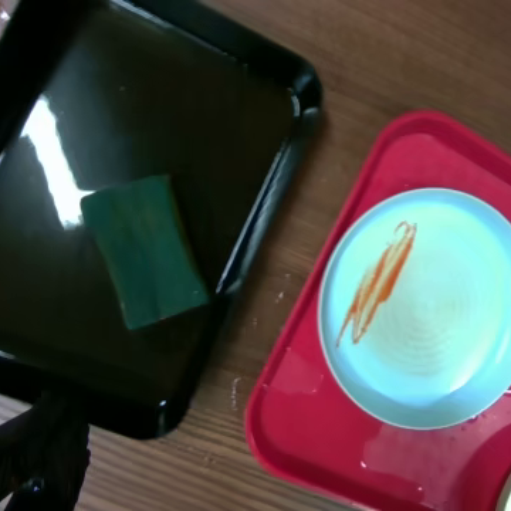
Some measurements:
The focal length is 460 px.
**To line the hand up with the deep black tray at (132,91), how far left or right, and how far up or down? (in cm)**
Left by 13 cm; up by 4 cm

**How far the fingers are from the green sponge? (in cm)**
23 cm

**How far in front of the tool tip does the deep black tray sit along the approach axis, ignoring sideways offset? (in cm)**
26 cm

